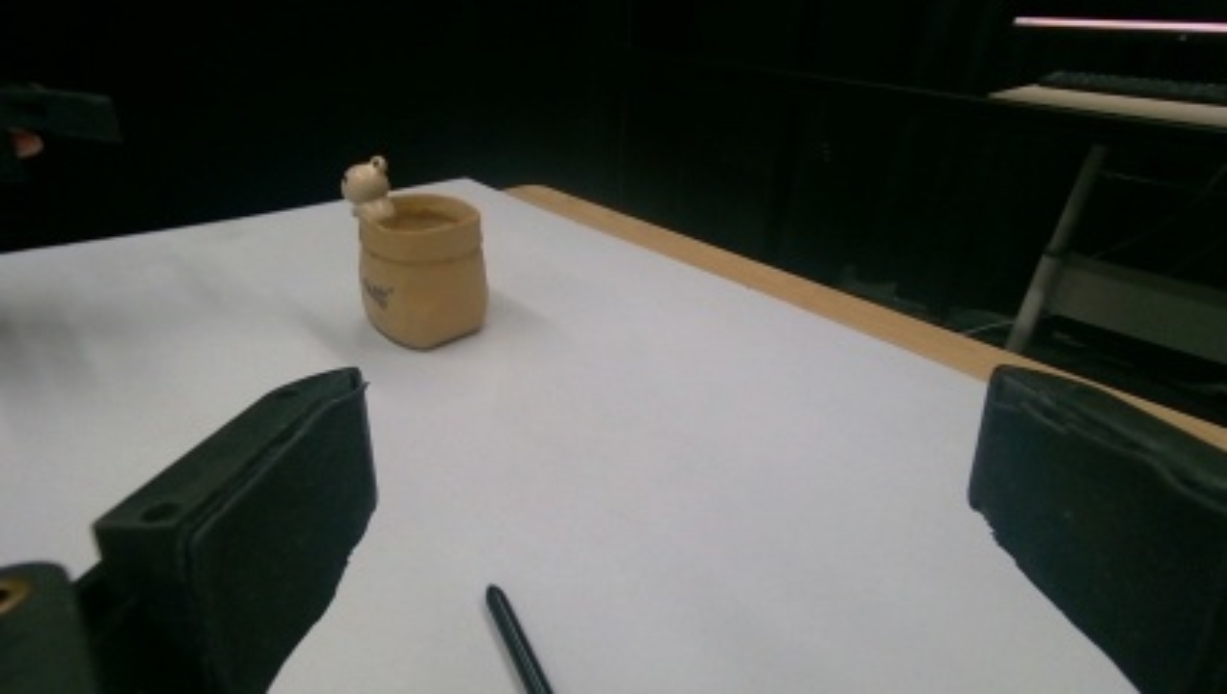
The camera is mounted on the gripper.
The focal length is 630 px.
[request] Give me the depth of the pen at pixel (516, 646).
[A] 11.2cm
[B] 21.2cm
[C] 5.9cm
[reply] [B]
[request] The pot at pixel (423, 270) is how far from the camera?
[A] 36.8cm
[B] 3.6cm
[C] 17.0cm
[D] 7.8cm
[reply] [A]
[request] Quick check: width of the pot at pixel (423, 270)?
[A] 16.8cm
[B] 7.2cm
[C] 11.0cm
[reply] [B]
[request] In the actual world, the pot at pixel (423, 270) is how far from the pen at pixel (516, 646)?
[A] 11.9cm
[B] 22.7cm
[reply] [B]
